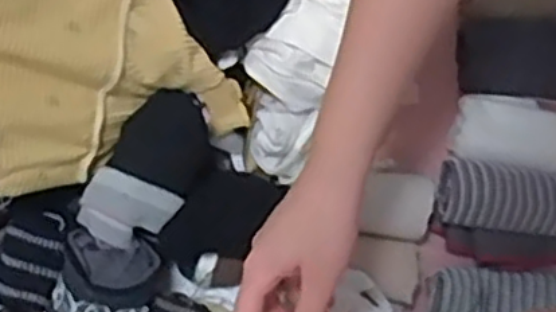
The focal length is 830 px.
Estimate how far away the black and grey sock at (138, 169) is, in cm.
58.8
